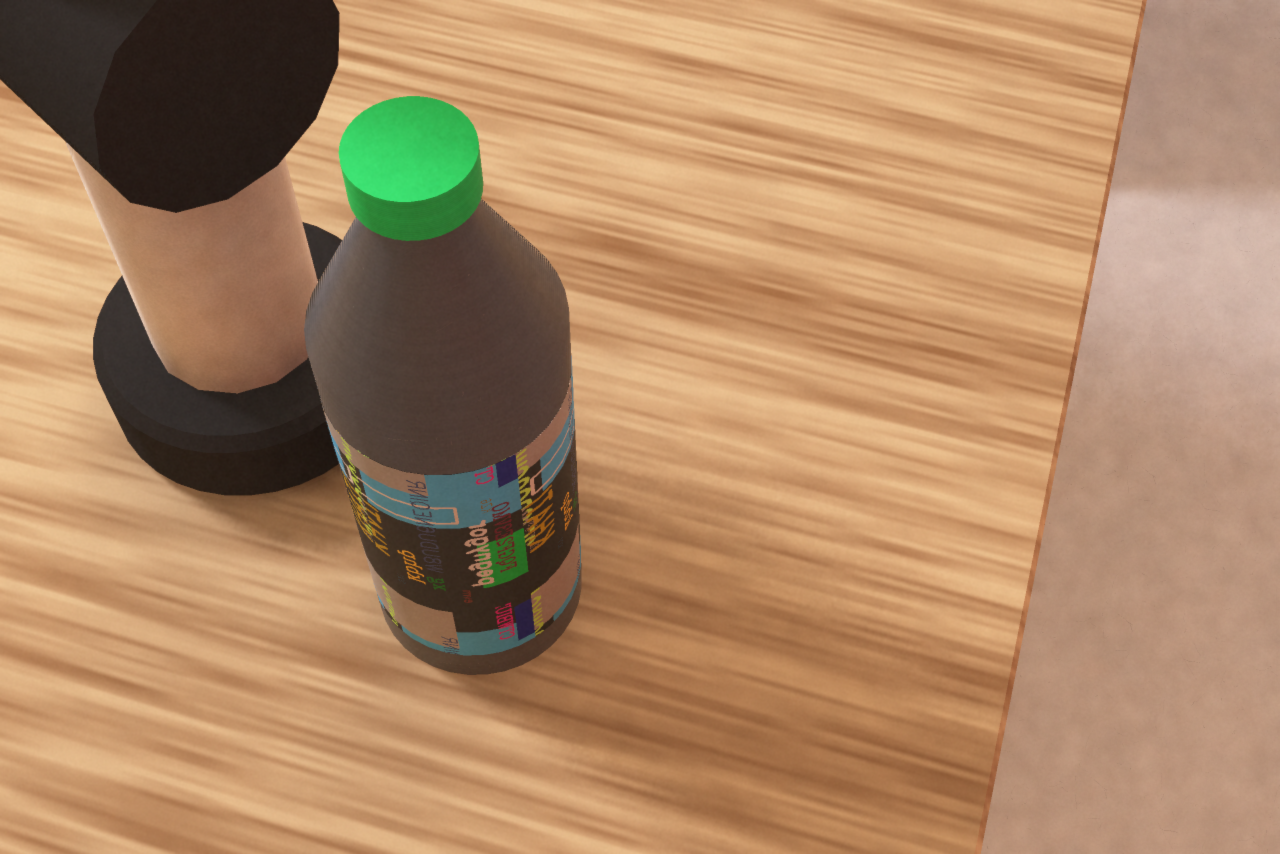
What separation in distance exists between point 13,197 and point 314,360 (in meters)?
0.273

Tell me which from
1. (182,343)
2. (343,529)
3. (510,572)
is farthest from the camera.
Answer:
(343,529)

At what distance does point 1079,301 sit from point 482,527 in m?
0.264

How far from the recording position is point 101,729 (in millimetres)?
496

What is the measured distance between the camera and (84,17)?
0.374m

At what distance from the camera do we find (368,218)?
0.350 meters

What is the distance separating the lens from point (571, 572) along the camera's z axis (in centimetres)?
49.2

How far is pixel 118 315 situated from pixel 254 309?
2.85 inches

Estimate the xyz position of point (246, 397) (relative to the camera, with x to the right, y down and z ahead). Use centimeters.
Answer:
(-12.5, -0.9, 51.9)

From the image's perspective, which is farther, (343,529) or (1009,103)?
(1009,103)

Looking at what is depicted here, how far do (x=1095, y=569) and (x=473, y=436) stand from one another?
112.3cm

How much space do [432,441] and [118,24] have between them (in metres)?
0.119

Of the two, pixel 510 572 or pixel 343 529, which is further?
pixel 343 529

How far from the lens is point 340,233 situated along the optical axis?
599mm

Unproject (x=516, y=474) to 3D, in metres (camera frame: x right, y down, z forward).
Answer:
(-0.031, 0.012, 0.414)

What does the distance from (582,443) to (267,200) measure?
0.466 feet

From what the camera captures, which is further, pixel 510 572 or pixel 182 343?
pixel 182 343

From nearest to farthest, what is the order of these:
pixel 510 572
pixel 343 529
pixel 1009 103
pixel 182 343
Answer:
pixel 510 572
pixel 182 343
pixel 343 529
pixel 1009 103

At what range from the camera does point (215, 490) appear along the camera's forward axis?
533 mm

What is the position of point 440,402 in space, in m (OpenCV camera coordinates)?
(-0.047, -0.006, 0.381)

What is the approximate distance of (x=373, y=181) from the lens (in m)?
0.344

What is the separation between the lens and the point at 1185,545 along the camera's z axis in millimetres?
1431

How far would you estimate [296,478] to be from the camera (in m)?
0.534
